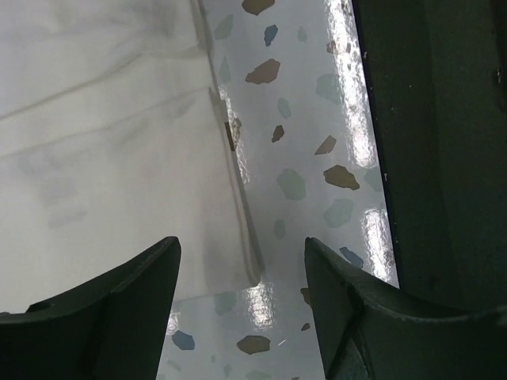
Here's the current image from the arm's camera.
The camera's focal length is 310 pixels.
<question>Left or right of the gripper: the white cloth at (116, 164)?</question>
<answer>left</answer>
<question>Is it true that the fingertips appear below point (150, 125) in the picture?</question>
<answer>yep</answer>
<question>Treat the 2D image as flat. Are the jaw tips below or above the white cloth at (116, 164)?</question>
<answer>below</answer>
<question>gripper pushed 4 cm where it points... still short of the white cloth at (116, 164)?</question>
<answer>yep</answer>
